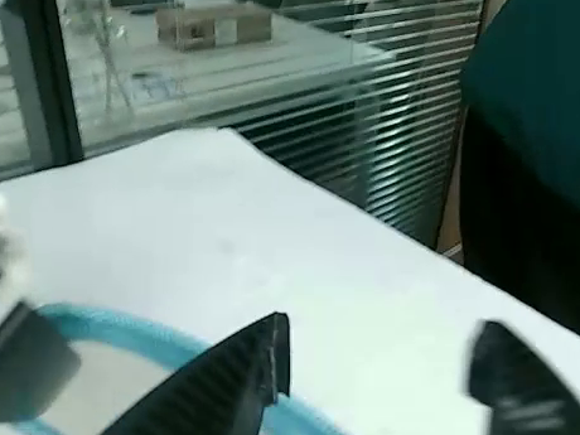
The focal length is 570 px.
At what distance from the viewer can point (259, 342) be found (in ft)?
0.381

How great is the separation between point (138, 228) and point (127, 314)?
11.1cm

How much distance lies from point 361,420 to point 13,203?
1.242 feet

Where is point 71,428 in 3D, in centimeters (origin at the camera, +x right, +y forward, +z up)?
(-12.8, 33.9, -12.4)

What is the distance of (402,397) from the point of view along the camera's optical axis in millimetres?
378

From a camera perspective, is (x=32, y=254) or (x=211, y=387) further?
(x=32, y=254)

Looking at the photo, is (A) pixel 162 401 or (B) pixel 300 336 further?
(B) pixel 300 336

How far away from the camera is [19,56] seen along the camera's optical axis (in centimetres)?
64.9

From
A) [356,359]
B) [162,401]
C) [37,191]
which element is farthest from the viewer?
[37,191]

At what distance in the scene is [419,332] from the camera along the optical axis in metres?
0.431

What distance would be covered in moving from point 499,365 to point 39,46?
65.8 centimetres

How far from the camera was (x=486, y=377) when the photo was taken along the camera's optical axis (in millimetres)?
103

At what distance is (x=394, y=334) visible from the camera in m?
0.427

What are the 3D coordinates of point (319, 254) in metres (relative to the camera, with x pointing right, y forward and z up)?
(0.026, 0.505, -0.033)

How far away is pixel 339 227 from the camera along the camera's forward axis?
543mm

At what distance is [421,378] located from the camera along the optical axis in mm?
392

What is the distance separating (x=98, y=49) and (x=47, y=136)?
12.7 cm
